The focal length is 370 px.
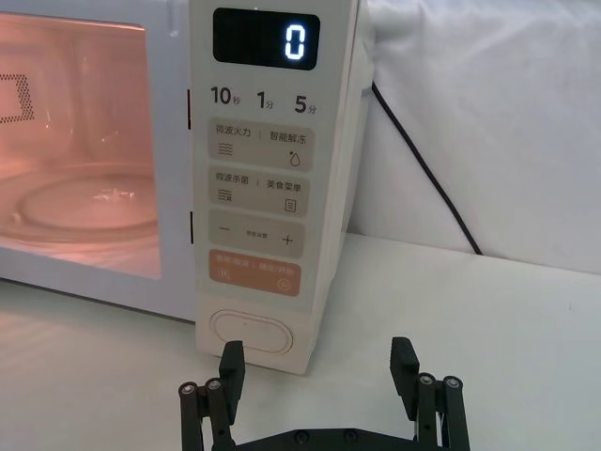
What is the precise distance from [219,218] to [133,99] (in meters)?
0.401

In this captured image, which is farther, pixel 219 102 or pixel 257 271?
pixel 257 271

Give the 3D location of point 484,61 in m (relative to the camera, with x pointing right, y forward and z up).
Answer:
(0.200, 0.396, 0.180)

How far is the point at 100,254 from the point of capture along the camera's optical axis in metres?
0.309

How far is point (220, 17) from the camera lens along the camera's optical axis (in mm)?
175

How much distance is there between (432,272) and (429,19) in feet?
0.912

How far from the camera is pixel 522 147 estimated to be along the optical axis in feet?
1.371

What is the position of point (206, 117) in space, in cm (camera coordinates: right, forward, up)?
(-4.9, 19.5, 5.8)

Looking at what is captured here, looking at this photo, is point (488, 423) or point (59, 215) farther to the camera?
point (59, 215)

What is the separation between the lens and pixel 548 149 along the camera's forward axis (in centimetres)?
41.2

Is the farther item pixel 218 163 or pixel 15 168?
pixel 15 168

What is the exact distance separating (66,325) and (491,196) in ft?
1.523

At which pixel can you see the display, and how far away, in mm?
(266, 38), 174 mm

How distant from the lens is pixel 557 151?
1.346 ft

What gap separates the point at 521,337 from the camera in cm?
32.8

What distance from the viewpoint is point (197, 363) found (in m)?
0.269

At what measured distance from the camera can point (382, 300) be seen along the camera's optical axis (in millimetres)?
367

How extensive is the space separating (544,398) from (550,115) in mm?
296
